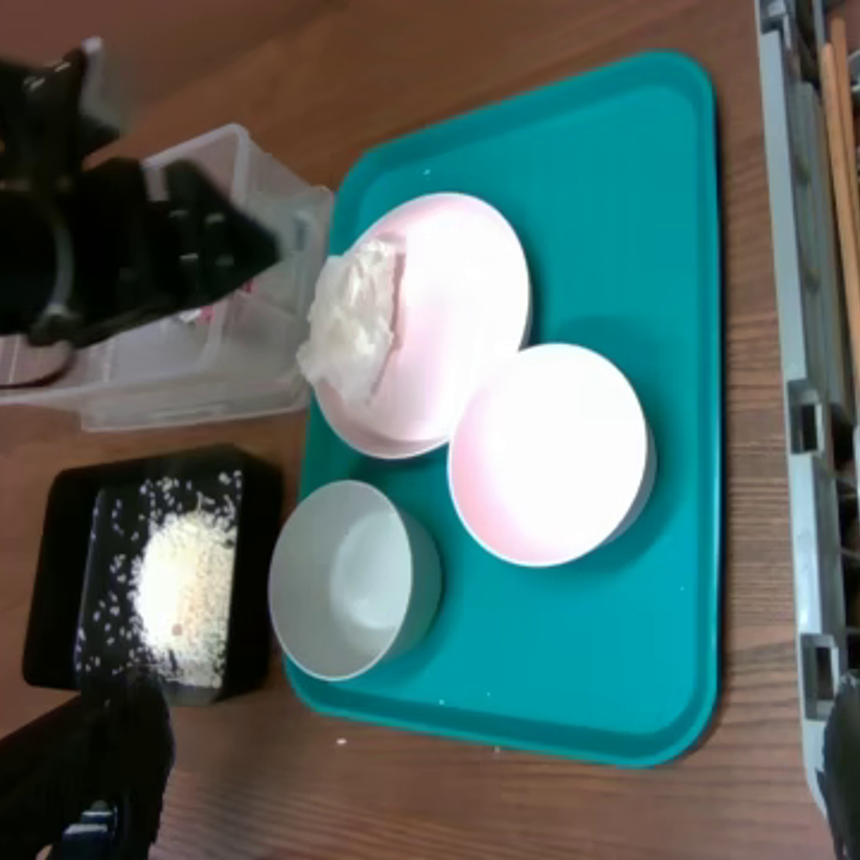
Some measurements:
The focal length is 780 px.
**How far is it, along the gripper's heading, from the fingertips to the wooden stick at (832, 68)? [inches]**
14.5

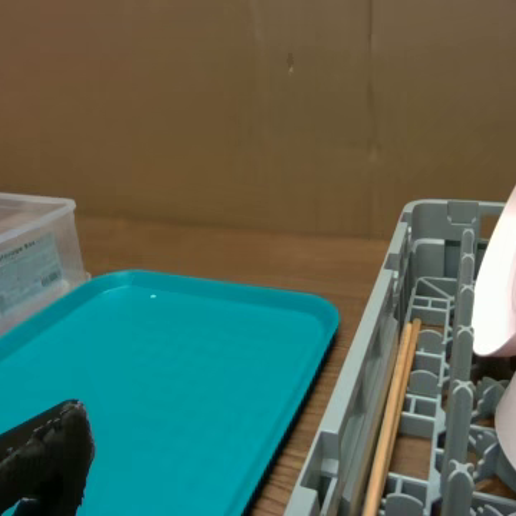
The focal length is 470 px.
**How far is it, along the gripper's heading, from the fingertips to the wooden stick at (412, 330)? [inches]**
10.5

